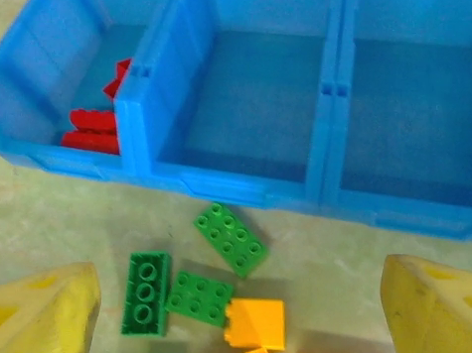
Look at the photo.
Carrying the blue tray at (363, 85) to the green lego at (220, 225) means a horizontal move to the left in the frame.
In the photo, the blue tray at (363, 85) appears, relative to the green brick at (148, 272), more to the right.
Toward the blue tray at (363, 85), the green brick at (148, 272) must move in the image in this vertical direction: up.
